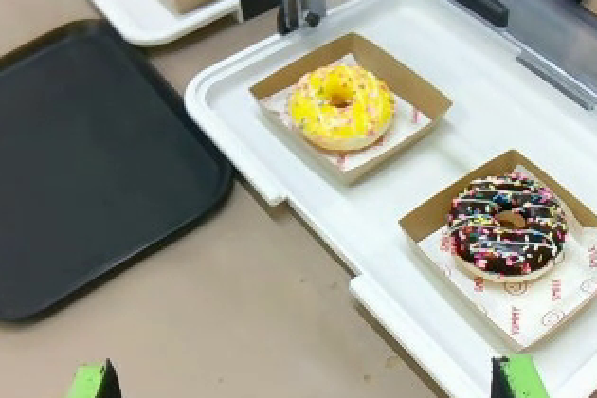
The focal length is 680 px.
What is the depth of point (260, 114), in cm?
63.9
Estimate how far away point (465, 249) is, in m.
0.50
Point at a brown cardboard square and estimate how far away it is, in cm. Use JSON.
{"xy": [400, 78], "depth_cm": 65.0}
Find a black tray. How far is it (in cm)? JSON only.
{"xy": [65, 160], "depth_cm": 62.0}
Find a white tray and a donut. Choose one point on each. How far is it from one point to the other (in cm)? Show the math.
White tray: pixel (455, 52), depth: about 70.2 cm
Donut: pixel (506, 222), depth: about 51.1 cm
Gap across the image: about 16.1 cm
Depth gap = 70.2 - 51.1 = 19.1 cm
Distance = sqrt(gap across the image^2 + depth gap^2) = sqrt(16.1^2 + 19.1^2) = 25.0 cm
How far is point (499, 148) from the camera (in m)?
0.61
